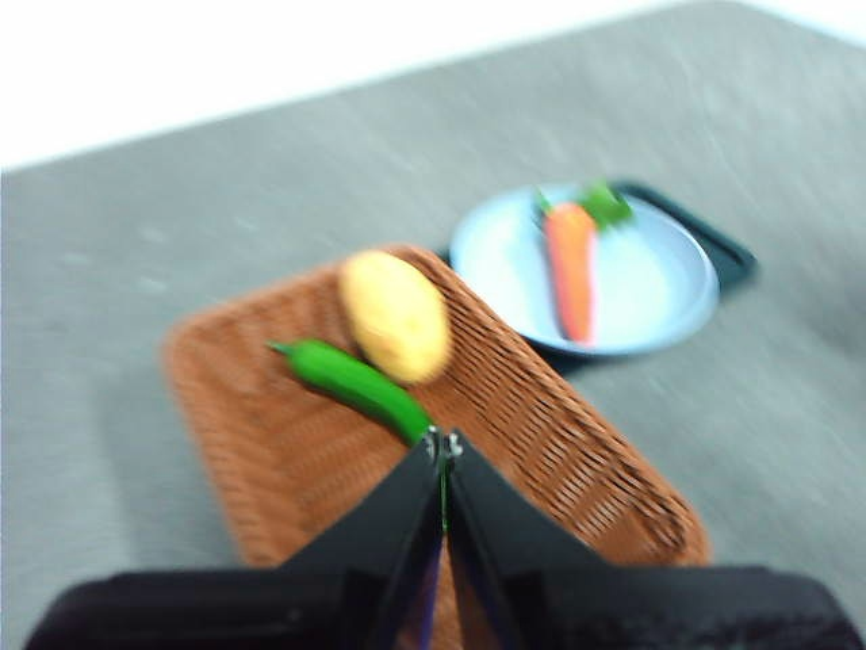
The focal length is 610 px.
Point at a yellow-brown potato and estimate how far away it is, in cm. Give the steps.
Location: (395, 308)
Edge pixels: (376, 250), (420, 381)
Size in pixels = √((420 - 376)² + (381 - 250)²) = 138 px
True size ≈ 9.2 cm
Depth = focal length · true size / size in pixels = 610 · 9.2 / 138 = 40.7 cm
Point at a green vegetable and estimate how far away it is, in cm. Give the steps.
Location: (332, 371)
Edge pixels: (340, 400), (362, 364)
Size in pixels = √((362 - 340)² + (400 - 364)²) = 42 px
True size ≈ 2.8 cm
Depth = focal length · true size / size in pixels = 610 · 2.8 / 42 = 40.7 cm
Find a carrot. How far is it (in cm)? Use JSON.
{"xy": [570, 226], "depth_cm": 50.9}
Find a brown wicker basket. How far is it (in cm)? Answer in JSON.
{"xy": [292, 457], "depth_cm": 38.0}
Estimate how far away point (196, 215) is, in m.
0.586
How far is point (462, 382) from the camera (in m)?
0.414
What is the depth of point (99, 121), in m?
0.649
